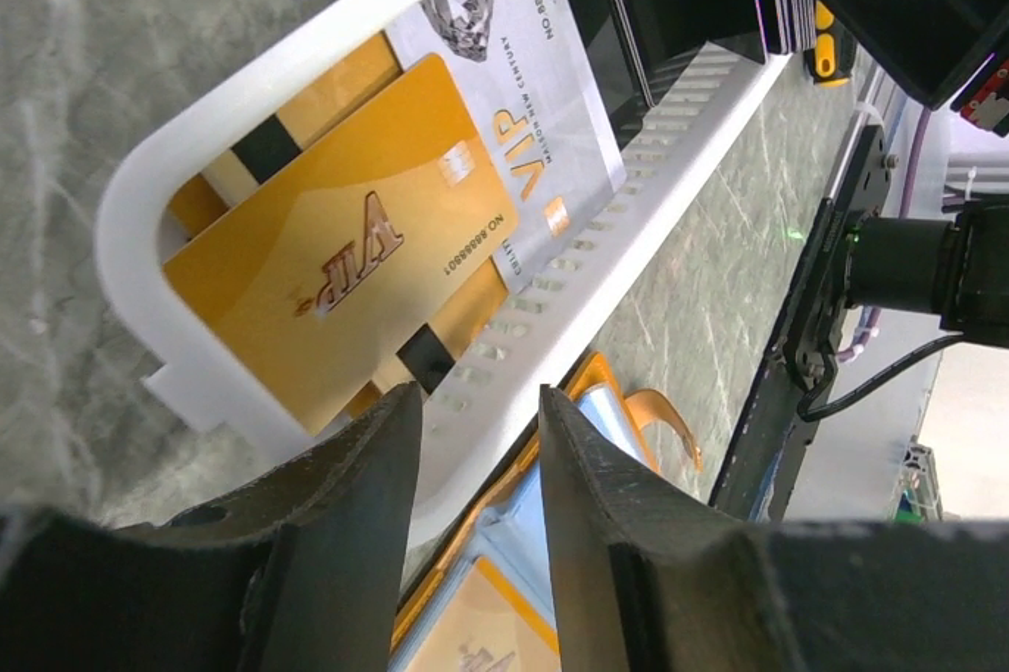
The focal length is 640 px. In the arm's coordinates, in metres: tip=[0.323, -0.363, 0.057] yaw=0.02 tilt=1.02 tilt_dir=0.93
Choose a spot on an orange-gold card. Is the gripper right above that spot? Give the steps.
Orange-gold card: at (327, 266)
Going straight down, the gripper lands at: (368, 366)
Error right in the picture ≈ -0.025 m
Error up in the picture ≈ 0.030 m
Picture right, in the arm's axes = (cos(yaw), sin(yaw)) = (cos(0.02), sin(0.02)) = (1.000, 0.020)
Picture up, in the arm's axes = (-sin(yaw), cos(yaw)) = (-0.020, 1.000)
Move = error right * picture right + error up * picture up = -0.025 * (1.000, 0.020) + 0.030 * (-0.020, 1.000) = (-0.026, 0.029) m
Target = tip + move = (0.323, -0.363) + (-0.026, 0.029) = (0.297, -0.334) m
Length of the move = sqrt((-0.026)^2 + 0.029^2) = 0.039 m
Lined up (within 0.02 m)? 0.039 >= 0.02, so no
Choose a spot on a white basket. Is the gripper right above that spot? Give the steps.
White basket: at (536, 337)
Going straight down, the gripper lands at: (368, 366)
Error right in the picture ≈ 0.032 m
Error up in the picture ≈ 0.008 m
Picture right, in the arm's axes = (cos(yaw), sin(yaw)) = (cos(0.02), sin(0.02)) = (1.000, 0.020)
Picture up, in the arm's axes = (-sin(yaw), cos(yaw)) = (-0.020, 1.000)
Move = error right * picture right + error up * picture up = 0.032 * (1.000, 0.020) + 0.008 * (-0.020, 1.000) = (0.032, 0.009) m
Target = tip + move = (0.323, -0.363) + (0.032, 0.009) = (0.355, -0.354) m
Length of the move = sqrt(0.032^2 + 0.009^2) = 0.033 m
Lined up (within 0.02 m)? 0.033 >= 0.02, so no
